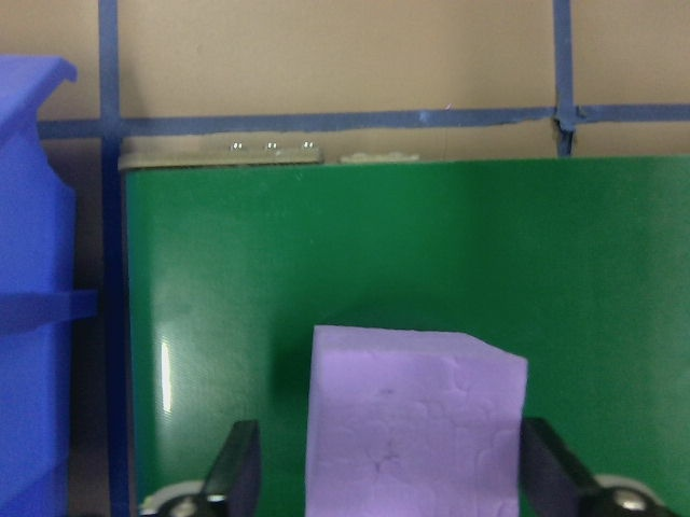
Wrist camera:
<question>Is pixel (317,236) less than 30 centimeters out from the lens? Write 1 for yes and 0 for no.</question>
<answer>1</answer>
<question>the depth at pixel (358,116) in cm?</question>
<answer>26.5 centimeters.</answer>
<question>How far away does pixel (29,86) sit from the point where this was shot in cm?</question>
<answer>19.7 centimeters.</answer>
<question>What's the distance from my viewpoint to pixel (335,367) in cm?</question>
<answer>13.9 centimeters.</answer>
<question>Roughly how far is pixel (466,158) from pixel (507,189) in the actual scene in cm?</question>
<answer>7.3 centimeters.</answer>
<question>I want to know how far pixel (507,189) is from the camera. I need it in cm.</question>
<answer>19.9 centimeters.</answer>
